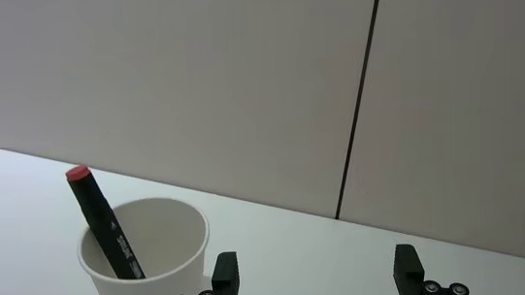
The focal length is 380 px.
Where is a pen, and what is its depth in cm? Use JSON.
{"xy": [100, 220], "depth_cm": 27.0}
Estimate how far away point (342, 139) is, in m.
0.425
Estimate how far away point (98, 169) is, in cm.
52.0
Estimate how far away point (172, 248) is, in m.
0.331
